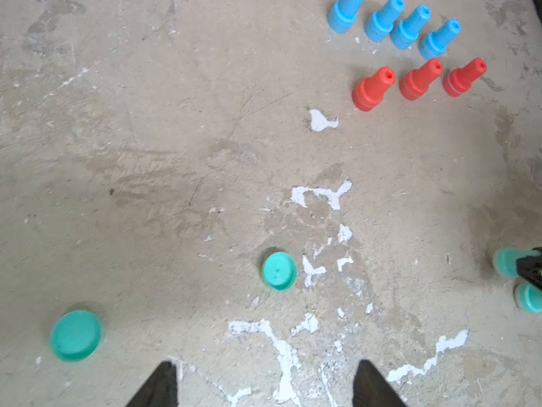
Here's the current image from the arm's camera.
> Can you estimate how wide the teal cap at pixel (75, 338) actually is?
26 mm
